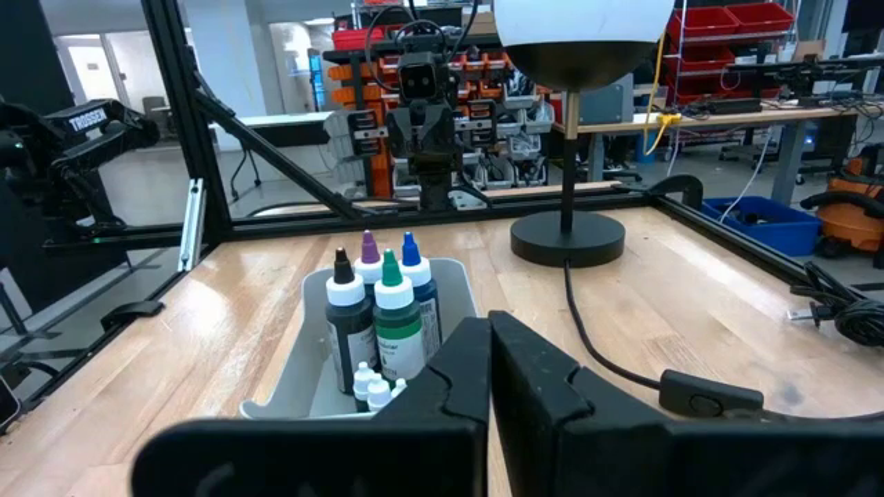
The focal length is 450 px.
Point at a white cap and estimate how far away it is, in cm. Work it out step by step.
Pixel: (394, 297)
Opposite edges: (376, 298), (412, 289)
Apparent size = √((412 - 376)² + (298 - 289)²) = 37 px
Real size ≈ 2.6 cm
Depth = focal length · real size / apparent size = 450 · 2.6 / 37 = 31.6 cm
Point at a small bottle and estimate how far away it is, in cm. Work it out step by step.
Pixel: (348, 309)
Opposite edges: (342, 248), (354, 363)
Apparent size = √((354 - 342)² + (363 - 248)²) = 116 px
Real size ≈ 9.0 cm
Depth = focal length · real size / apparent size = 450 · 9.0 / 116 = 34.9 cm
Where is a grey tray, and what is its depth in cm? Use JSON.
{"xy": [308, 398], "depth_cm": 34.2}
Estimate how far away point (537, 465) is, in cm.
6.7
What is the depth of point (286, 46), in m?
4.441
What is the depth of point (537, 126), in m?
2.171
